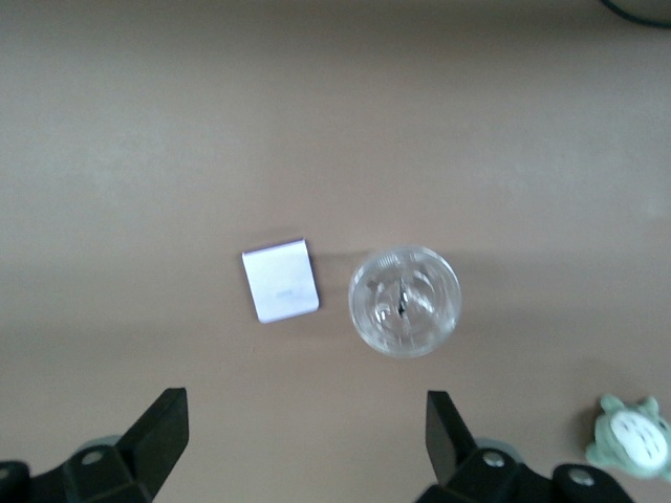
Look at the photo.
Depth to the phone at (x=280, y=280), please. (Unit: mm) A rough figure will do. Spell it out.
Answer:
Four hundred eighty-three millimetres
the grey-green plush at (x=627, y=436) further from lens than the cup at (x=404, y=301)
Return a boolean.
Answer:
True
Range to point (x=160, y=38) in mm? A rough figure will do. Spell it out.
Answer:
Four hundred fifty millimetres
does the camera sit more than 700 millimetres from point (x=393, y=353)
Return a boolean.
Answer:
False
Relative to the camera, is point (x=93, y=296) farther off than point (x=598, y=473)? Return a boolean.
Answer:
True
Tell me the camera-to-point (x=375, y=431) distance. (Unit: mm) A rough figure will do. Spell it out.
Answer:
Five hundred twenty-five millimetres
